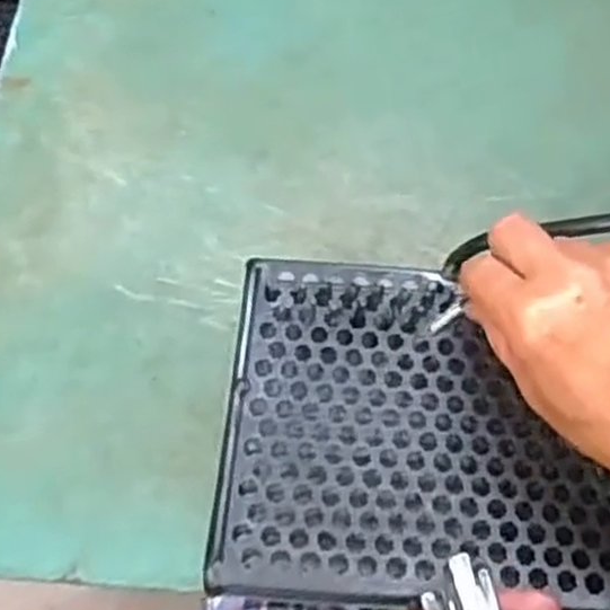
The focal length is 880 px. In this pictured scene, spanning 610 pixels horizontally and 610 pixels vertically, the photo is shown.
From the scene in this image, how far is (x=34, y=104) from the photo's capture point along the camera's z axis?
1.718ft

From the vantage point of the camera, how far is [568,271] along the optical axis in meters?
0.315

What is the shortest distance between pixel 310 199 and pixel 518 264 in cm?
18.9

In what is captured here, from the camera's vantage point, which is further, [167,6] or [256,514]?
[167,6]

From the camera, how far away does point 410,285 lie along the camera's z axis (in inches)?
16.29

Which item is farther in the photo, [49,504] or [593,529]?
[49,504]

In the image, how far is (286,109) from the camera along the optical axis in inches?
20.13

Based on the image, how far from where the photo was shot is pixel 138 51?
0.539 meters

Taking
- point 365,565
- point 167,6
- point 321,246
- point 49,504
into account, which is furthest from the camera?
point 167,6

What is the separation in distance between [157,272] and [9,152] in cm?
11.2

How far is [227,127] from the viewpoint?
0.514 metres

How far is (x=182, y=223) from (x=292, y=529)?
0.636ft

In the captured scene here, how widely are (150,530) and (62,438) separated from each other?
6.4cm

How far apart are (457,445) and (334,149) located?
19.5 centimetres

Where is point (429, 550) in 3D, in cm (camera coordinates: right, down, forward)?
(5.2, 10.1, 37.5)

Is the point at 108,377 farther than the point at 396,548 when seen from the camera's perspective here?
Yes

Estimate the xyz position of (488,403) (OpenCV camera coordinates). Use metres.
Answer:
(0.083, 0.044, 0.397)

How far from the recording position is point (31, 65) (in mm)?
535

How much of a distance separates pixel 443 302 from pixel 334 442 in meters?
0.082

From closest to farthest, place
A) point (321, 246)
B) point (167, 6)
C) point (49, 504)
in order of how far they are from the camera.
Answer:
point (49, 504) < point (321, 246) < point (167, 6)

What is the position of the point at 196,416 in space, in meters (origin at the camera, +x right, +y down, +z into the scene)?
(-0.055, 0.056, 0.466)

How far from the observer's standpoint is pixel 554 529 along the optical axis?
37.8 centimetres

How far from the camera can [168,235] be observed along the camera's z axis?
0.496 meters
